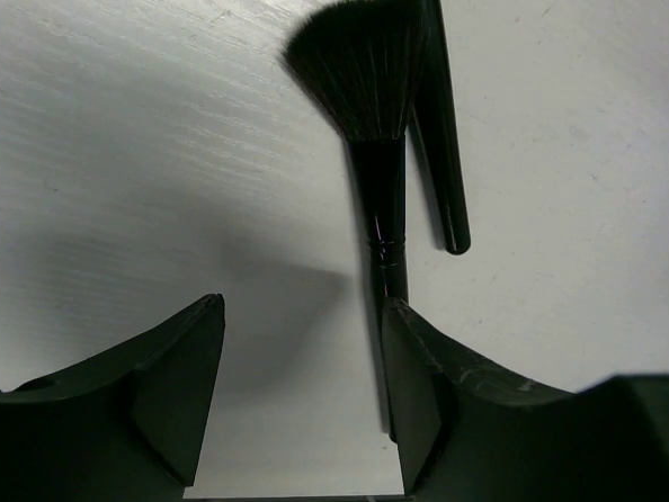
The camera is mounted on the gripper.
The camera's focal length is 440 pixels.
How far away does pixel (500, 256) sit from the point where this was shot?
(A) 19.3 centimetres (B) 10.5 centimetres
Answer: A
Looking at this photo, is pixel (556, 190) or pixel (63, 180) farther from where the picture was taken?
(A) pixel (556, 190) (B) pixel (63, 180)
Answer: A
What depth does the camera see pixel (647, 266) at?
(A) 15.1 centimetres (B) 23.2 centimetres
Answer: B
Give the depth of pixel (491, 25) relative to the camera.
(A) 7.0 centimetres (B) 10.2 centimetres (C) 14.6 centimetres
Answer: C
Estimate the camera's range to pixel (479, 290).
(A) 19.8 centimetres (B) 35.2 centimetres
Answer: A
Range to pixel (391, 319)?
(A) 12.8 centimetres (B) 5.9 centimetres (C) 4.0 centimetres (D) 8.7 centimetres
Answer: A
